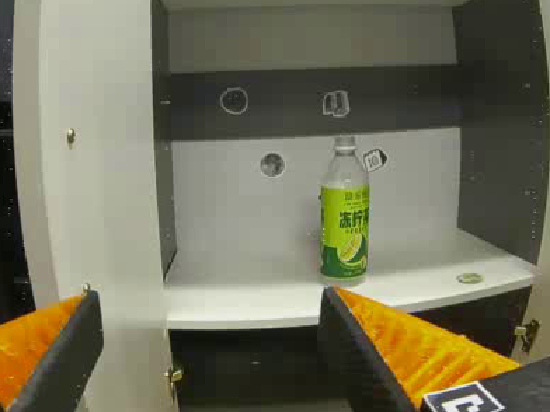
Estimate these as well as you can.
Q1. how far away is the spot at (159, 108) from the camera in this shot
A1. around 53.2 centimetres

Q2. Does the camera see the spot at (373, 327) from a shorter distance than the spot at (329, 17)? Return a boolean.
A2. true

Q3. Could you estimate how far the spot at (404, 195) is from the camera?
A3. around 73.4 centimetres

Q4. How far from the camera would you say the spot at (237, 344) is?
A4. around 73.1 centimetres

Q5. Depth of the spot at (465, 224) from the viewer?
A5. around 73.2 centimetres

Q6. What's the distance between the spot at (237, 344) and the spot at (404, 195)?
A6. around 39.1 centimetres

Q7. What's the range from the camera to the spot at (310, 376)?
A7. around 63.7 centimetres

